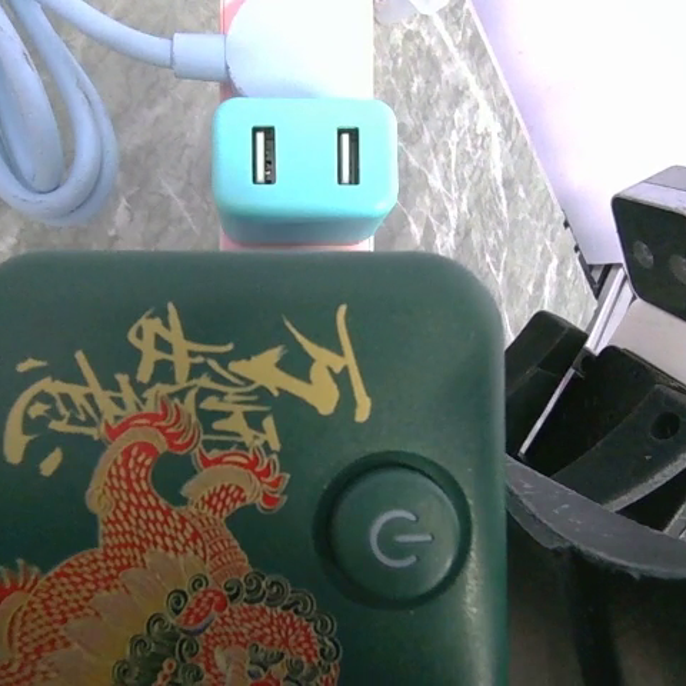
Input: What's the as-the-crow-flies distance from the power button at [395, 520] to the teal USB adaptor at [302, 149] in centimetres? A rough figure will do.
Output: 8
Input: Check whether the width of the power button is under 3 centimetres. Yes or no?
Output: Yes.
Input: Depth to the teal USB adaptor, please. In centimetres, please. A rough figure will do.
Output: 12
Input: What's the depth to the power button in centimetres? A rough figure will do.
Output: 7
